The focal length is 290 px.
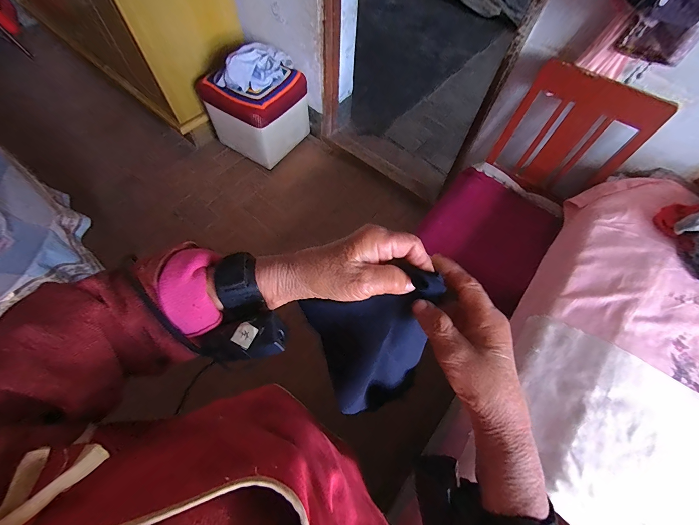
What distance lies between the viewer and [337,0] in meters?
1.216

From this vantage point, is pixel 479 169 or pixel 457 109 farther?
pixel 457 109

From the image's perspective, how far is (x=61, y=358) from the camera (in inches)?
8.00

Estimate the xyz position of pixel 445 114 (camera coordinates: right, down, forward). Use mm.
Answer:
(678, -1042, 2073)

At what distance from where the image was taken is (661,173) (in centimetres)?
85.4

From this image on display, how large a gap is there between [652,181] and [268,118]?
1493 millimetres

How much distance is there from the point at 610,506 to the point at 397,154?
5.581 feet

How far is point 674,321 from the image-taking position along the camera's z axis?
0.667 m

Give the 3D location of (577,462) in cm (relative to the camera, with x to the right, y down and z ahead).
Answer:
(40.9, 35.7, 52.7)

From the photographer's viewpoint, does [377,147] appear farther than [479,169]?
Yes

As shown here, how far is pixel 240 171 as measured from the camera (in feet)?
5.486

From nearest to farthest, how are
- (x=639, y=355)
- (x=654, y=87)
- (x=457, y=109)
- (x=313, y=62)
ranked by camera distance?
(x=639, y=355), (x=654, y=87), (x=313, y=62), (x=457, y=109)

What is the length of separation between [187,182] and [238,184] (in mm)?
299

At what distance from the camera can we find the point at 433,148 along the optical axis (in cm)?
190.1

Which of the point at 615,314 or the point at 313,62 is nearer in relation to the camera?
the point at 615,314

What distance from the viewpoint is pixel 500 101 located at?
1.005 m

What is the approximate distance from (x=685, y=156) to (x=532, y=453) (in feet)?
3.530

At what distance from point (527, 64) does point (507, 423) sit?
42.50 inches

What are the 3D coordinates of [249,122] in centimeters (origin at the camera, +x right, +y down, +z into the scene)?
(-50.0, -70.1, 146.8)

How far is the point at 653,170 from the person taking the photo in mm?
863

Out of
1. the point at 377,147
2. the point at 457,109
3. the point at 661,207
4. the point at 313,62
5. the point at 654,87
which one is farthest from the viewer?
the point at 457,109

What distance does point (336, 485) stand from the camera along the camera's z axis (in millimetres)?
381

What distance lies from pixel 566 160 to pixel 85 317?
1183 millimetres
